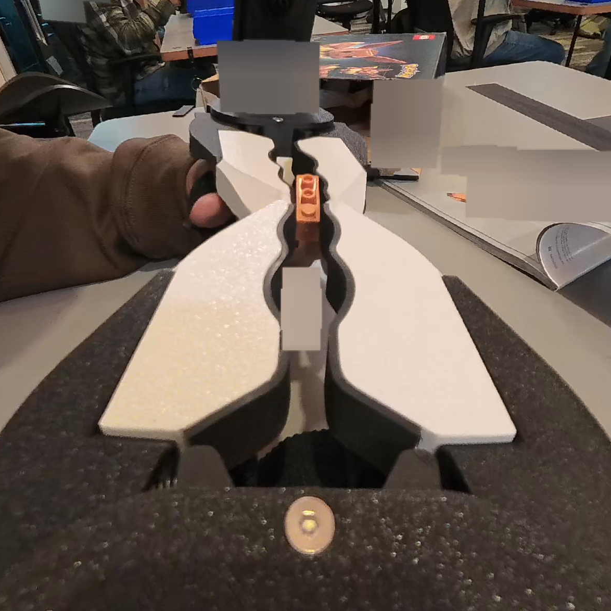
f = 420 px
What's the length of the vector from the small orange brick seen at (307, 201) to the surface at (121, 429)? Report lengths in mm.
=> Approx. 92 mm
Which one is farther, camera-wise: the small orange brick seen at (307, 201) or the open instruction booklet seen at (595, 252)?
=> The open instruction booklet
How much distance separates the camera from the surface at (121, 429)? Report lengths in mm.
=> Approx. 68 mm
